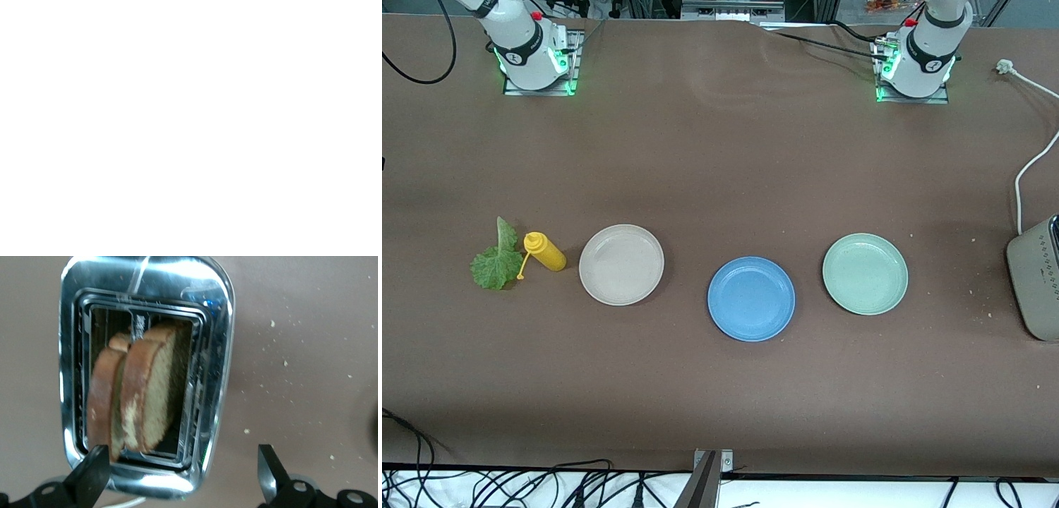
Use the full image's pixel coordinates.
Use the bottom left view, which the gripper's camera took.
the toaster at [146, 270] left/right from fingers (centimeters; count right as positive): -3.2
the toaster at [146, 270] along-axis offset from the jaw tips (centimeters): 4.3
